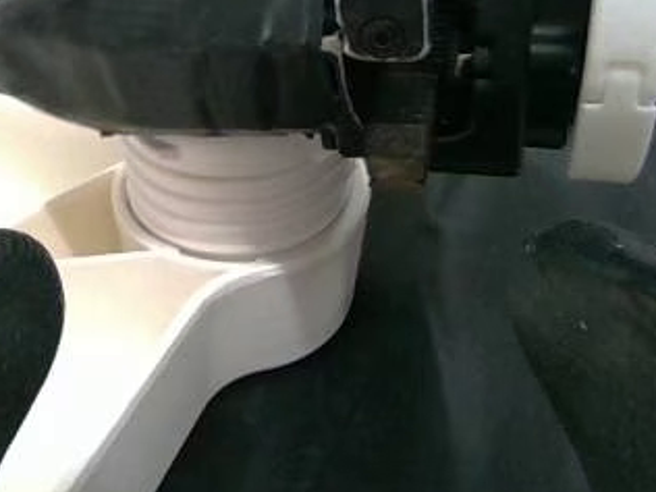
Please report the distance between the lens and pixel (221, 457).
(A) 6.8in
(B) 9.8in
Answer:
A
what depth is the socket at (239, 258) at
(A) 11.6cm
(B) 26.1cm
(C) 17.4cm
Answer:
C
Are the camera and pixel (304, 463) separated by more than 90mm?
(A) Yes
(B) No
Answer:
A
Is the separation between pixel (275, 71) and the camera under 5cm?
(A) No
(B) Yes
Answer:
A
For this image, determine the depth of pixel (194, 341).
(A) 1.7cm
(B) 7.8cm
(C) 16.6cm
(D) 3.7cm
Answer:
C
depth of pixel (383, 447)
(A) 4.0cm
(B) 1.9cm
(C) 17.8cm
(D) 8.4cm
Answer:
C
